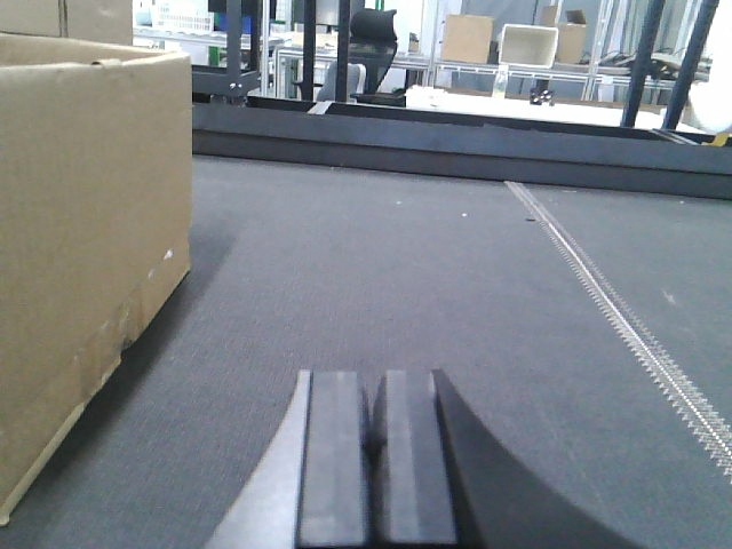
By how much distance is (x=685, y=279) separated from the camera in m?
0.607

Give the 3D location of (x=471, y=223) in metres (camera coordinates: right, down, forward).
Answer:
(0.140, -0.041, 0.730)

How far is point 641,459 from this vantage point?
0.335 meters

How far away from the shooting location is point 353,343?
0.428 m

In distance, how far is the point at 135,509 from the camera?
27.0 centimetres

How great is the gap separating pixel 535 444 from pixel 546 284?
0.254 m

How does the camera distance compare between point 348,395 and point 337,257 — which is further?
point 337,257

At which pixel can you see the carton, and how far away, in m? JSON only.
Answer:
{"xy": [86, 229], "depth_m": 0.300}

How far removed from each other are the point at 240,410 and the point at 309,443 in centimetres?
27.4

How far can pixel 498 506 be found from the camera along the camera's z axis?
2.78 inches

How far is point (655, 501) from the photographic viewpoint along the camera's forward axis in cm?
30.4

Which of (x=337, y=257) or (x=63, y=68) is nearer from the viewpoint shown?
(x=63, y=68)

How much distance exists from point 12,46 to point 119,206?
222mm

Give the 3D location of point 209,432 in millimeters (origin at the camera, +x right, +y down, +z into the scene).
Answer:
(-90, 104, 322)

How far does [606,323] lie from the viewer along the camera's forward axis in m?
0.498

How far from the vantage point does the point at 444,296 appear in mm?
518

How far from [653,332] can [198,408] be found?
0.386 metres

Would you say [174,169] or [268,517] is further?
[174,169]
